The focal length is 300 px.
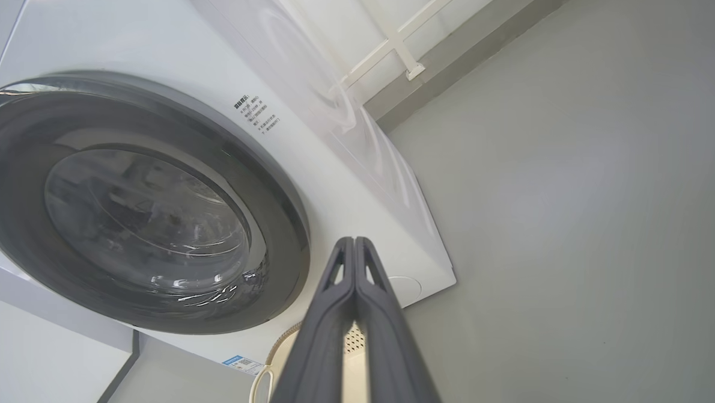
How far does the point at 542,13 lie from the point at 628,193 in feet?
2.60

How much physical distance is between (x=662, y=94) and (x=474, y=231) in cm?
43.4

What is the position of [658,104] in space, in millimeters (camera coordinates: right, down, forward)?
(566, -183, 559)

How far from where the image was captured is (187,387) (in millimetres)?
979

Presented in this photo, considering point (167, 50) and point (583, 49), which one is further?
point (583, 49)

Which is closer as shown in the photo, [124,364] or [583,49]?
[583,49]

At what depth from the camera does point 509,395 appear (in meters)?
0.41

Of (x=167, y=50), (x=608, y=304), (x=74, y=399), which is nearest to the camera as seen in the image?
(x=167, y=50)

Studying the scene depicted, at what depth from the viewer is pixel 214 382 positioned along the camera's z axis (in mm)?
896

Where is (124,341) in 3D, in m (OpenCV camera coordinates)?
(-1.337, 0.799, 1.541)

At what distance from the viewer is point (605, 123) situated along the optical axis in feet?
2.00

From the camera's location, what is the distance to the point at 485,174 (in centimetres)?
73.8

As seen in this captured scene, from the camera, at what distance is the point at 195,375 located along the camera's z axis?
99.4 centimetres

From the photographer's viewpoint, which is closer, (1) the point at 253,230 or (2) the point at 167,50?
(2) the point at 167,50

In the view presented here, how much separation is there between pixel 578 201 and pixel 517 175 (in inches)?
5.81

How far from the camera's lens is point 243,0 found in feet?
1.34

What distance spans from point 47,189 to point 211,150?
28.3cm

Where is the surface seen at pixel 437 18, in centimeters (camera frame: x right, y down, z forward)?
(30.6, -70.8, 118.9)

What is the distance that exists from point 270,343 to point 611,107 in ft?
2.92

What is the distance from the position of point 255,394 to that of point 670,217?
2.449 feet

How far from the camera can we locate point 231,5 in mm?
359

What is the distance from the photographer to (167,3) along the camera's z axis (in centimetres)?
27.3

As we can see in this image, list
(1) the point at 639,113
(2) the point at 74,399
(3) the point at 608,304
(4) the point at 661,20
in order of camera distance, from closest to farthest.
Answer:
(3) the point at 608,304
(1) the point at 639,113
(4) the point at 661,20
(2) the point at 74,399
